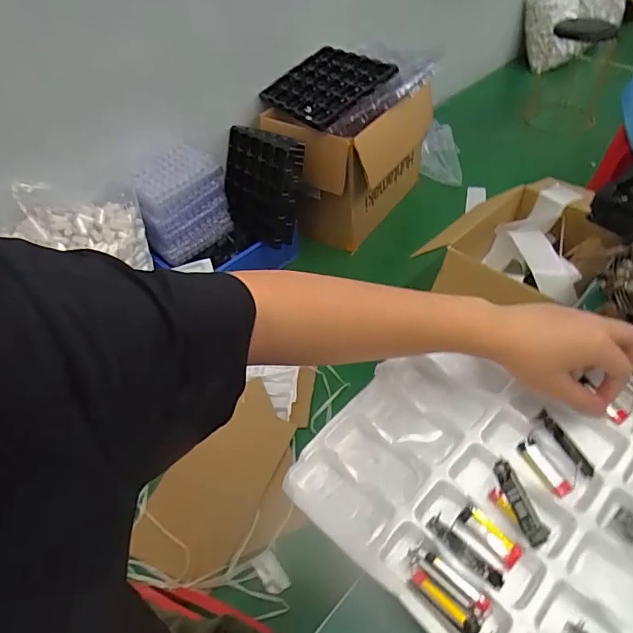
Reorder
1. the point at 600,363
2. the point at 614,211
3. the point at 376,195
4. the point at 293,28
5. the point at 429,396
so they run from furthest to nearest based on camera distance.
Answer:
the point at 376,195 > the point at 293,28 > the point at 614,211 > the point at 429,396 > the point at 600,363

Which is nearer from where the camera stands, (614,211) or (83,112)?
(614,211)

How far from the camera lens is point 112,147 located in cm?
138.7

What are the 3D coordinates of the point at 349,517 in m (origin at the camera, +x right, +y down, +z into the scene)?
(0.030, 0.178, 0.414)

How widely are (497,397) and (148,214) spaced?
137.9 centimetres

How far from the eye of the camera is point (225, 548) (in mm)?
1119

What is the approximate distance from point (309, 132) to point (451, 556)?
1.48 m

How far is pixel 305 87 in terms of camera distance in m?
1.72

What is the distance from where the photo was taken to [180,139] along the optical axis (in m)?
1.43

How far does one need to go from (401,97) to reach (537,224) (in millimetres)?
687

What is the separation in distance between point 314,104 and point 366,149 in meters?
0.24

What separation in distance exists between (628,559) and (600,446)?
9.9cm

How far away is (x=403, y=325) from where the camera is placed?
1.362 ft

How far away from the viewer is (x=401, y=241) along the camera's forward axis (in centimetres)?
214.9

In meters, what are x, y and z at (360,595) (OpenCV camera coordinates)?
(0.072, 0.448, 0.749)

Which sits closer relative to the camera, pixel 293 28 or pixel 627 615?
pixel 627 615

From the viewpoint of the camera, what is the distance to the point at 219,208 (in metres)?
1.69

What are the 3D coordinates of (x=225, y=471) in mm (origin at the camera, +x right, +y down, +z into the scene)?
(-241, 414, 1263)

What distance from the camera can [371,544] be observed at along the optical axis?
1.249ft

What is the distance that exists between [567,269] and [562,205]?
0.611 ft

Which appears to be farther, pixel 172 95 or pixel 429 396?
pixel 172 95

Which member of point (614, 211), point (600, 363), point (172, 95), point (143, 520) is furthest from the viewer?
point (172, 95)

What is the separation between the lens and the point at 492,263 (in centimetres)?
135.7
